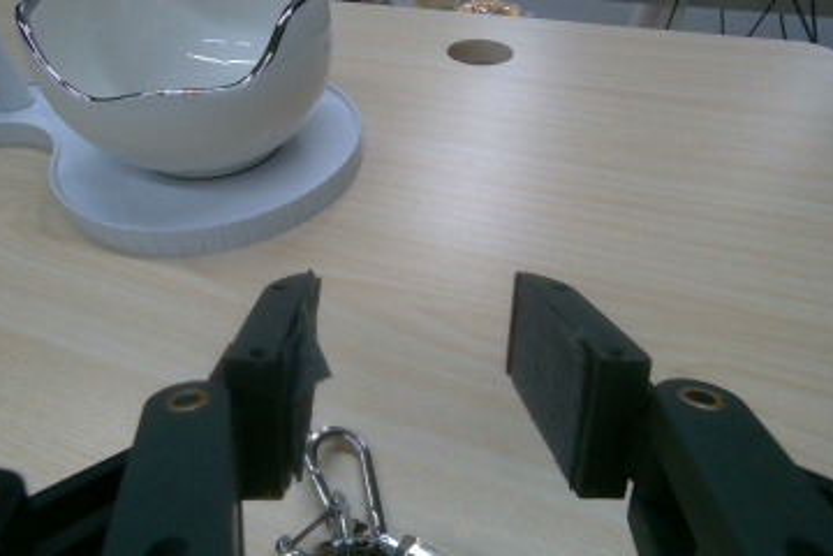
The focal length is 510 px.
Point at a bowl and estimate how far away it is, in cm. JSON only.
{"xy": [123, 49], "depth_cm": 25.5}
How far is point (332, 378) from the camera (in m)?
0.185
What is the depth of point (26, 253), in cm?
23.8
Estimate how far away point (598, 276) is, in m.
0.216
